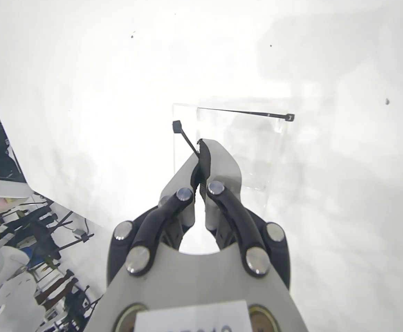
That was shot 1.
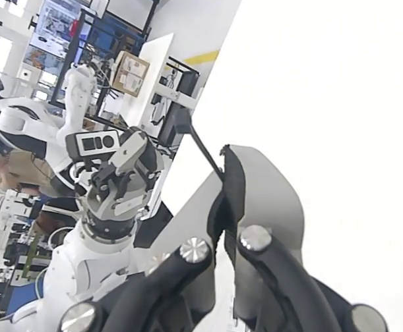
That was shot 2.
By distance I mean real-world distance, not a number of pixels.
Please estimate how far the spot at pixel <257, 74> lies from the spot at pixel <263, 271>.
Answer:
About 20.6 inches.
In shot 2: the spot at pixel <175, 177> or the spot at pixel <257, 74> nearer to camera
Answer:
The spot at pixel <257, 74>.
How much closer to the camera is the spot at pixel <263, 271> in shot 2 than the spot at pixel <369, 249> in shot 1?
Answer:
2.7 inches.
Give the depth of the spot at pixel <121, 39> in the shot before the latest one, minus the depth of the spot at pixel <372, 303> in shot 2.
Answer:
-2.9 inches.
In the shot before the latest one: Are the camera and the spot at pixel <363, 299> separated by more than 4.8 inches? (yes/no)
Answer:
Yes.
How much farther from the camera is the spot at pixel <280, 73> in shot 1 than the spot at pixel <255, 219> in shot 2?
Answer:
1.2 inches.
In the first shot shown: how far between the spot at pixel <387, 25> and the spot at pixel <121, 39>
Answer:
About 9.4 inches.
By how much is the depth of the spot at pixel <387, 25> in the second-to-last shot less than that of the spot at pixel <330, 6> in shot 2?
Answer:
13.5 inches.
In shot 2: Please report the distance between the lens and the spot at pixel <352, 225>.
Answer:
About 11.3 inches.
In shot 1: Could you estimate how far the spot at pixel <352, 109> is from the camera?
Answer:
About 4.5 inches.
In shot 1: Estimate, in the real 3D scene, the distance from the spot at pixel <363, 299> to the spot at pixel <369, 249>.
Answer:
About 2.5 inches.
